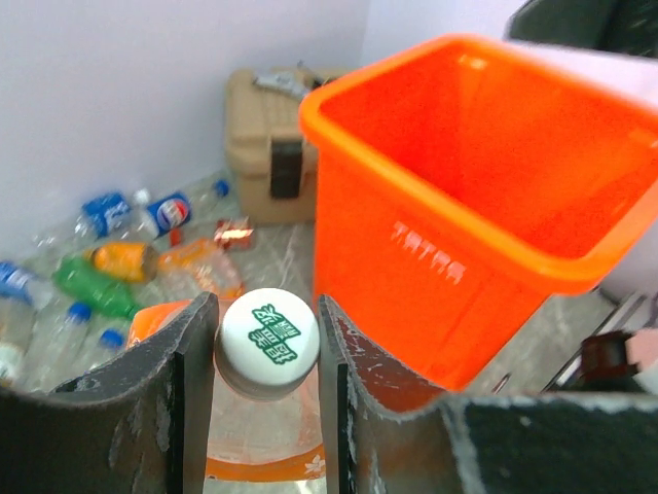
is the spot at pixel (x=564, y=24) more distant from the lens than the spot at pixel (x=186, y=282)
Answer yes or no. no
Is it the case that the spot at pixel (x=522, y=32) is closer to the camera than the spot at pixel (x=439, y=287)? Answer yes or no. yes
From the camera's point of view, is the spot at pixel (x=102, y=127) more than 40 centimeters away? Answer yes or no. yes
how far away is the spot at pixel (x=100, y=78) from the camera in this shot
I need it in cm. 65.8 centimeters
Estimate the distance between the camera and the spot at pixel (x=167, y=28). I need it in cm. 68.6 centimeters
